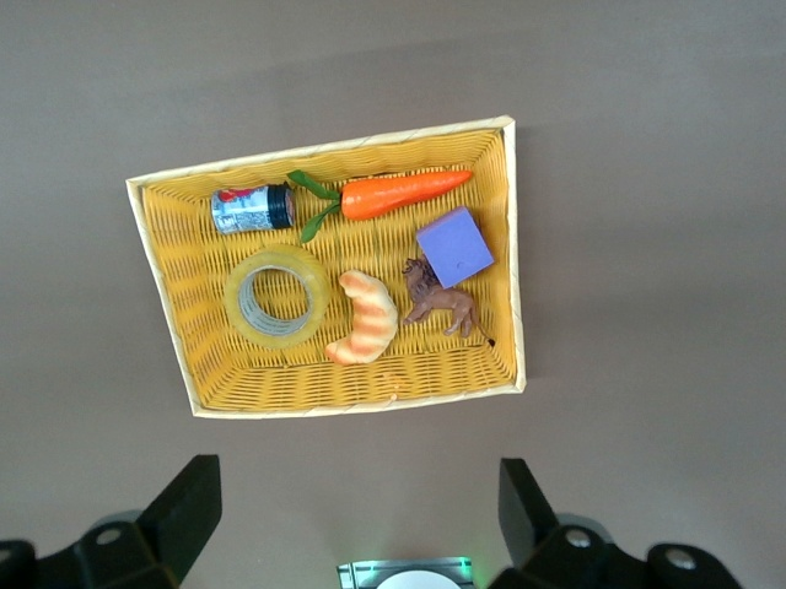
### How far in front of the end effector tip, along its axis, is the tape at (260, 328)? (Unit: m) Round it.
0.38 metres

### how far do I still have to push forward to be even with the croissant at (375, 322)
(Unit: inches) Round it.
15 inches

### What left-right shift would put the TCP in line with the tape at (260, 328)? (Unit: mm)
139 millimetres to the left

